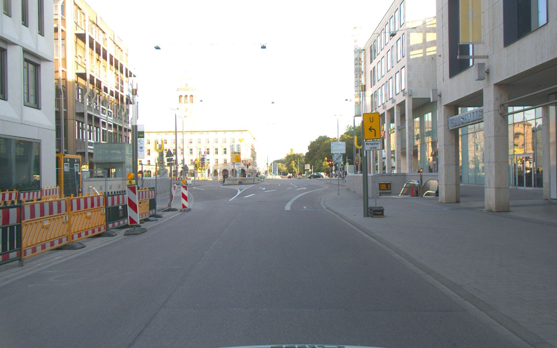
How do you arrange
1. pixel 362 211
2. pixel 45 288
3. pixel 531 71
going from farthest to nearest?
1. pixel 362 211
2. pixel 531 71
3. pixel 45 288

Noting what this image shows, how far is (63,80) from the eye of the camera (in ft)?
161

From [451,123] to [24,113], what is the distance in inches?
712

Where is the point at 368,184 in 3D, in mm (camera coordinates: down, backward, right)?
(778, -29451, 5358)

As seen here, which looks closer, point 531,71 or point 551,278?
point 551,278

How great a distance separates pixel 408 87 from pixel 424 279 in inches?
1855

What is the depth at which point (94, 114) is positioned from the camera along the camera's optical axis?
52.6 m

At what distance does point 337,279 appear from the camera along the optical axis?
22.3ft

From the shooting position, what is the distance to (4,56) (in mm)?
18309

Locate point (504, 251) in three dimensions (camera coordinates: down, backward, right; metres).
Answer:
(1.42, -8.63, 4.07)

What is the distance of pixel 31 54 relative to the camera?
2002 centimetres

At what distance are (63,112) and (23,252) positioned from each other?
44342mm

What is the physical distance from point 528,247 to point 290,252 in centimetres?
453

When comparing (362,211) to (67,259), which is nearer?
(67,259)

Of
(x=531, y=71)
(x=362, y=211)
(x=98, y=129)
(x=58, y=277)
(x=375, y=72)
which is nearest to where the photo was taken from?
(x=58, y=277)

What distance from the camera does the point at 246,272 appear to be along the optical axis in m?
7.19

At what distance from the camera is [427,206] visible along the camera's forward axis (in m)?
19.4

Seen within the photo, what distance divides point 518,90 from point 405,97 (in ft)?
115

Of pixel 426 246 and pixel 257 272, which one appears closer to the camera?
pixel 257 272

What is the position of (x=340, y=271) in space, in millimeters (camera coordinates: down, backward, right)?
(1489, -7316, 891)

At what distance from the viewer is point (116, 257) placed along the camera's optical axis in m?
8.85

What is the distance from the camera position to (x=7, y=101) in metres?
18.3

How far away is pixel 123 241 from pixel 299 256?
16.1 feet
